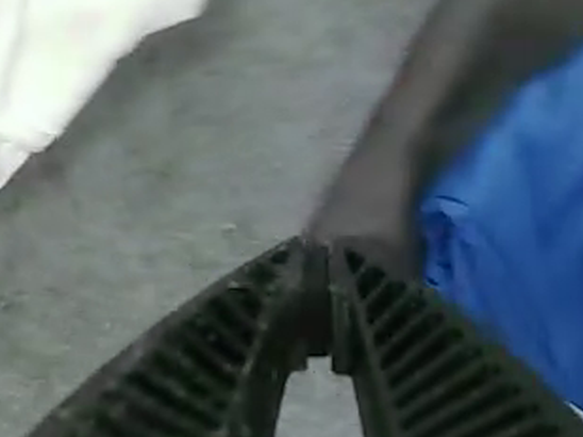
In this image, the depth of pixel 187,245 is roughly 11.8 inches.
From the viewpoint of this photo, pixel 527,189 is 10.1 inches away.
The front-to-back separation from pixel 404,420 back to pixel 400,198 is 6.7 inches.
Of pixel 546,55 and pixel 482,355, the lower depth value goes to pixel 482,355.
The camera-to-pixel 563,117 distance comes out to 10.5 inches.
